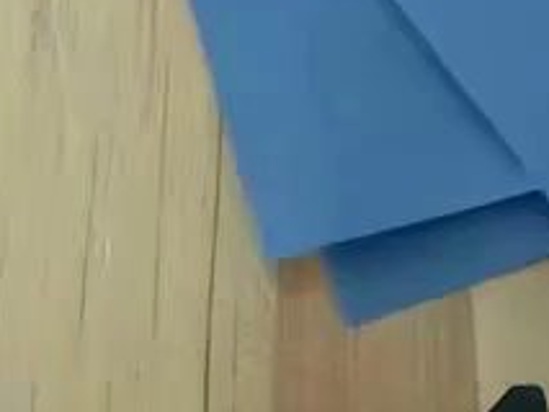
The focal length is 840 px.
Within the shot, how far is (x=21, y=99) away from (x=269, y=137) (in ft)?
0.13

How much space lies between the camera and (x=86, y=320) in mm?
128

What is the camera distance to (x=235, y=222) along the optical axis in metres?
0.13

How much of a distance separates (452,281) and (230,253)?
3.3 cm

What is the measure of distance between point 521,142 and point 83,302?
68 mm

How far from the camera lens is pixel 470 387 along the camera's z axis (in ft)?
0.38

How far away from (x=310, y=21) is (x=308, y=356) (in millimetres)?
55

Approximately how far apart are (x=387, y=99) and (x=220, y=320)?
42 millimetres

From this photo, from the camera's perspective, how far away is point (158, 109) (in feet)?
0.46

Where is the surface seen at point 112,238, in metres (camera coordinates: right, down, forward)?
(-0.023, 0.005, 0.133)

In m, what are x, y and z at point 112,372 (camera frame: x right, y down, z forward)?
(-0.022, 0.023, 0.124)

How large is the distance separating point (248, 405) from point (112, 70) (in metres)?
0.06

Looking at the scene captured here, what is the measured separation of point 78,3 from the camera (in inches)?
5.95

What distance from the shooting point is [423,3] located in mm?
136

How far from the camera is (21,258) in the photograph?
133 millimetres

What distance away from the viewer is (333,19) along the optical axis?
0.458 ft

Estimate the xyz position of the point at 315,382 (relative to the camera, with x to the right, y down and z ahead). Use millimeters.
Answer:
(6, 25, 120)

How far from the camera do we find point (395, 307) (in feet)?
0.40
